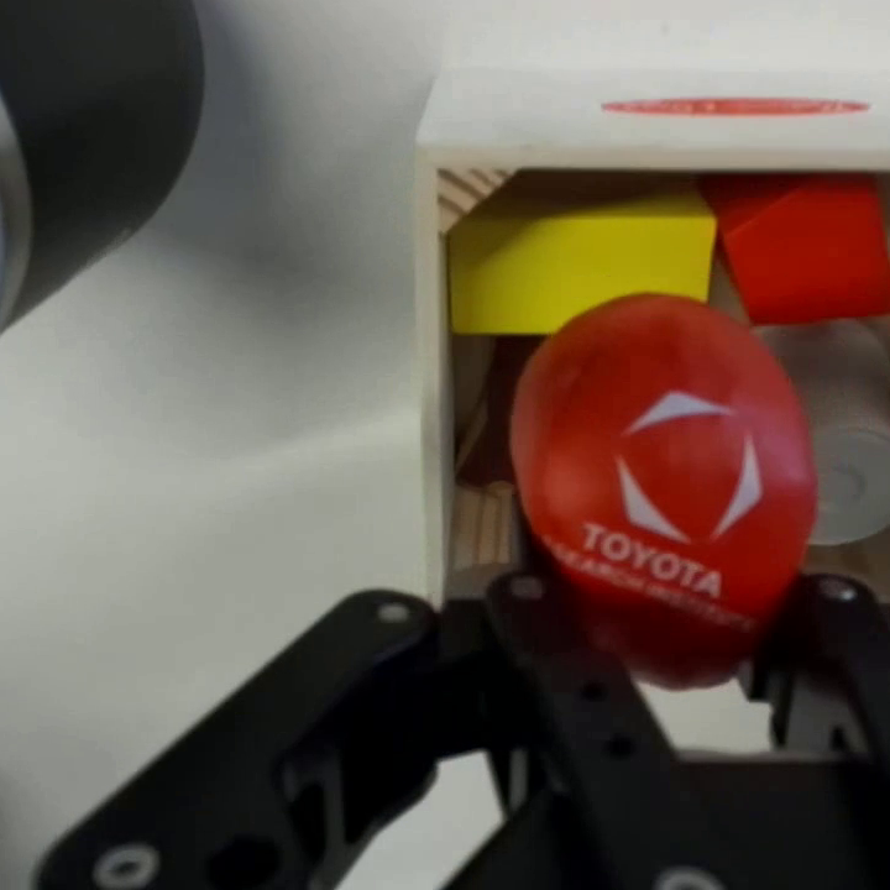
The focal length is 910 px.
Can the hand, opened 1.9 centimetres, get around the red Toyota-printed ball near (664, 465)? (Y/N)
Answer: N
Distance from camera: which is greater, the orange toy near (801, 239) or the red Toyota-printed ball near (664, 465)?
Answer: The orange toy
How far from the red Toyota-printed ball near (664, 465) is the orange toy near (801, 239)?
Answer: 3 inches
